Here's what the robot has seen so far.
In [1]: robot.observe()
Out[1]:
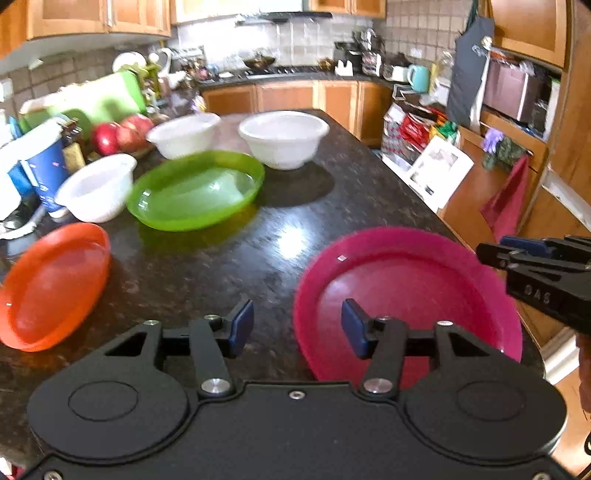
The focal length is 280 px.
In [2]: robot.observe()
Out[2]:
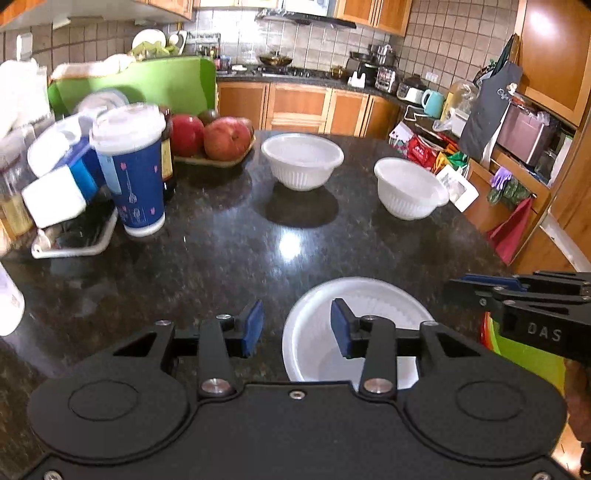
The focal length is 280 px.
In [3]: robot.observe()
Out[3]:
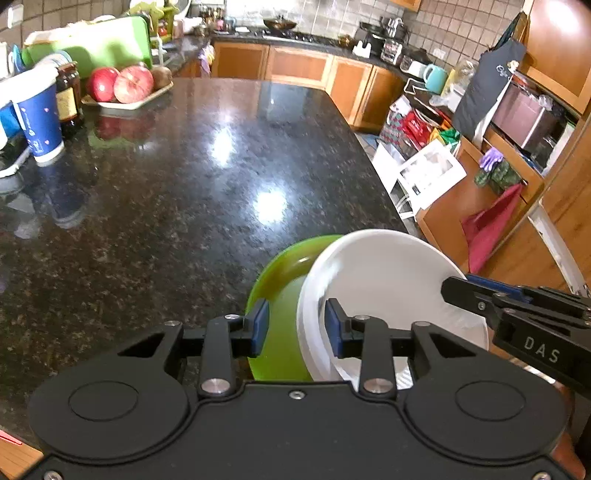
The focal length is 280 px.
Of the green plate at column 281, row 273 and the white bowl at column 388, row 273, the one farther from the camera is the green plate.
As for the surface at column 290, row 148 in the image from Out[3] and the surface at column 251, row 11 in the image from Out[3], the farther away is the surface at column 251, row 11 in the image from Out[3].
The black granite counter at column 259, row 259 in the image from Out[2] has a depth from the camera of 315 millimetres.
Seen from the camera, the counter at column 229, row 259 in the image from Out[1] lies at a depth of 260 millimetres.
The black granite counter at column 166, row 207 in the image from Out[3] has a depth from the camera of 281 millimetres.
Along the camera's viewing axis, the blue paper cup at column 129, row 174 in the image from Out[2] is 249 millimetres out.
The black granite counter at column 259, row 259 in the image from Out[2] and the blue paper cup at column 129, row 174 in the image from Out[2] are 177 millimetres apart.
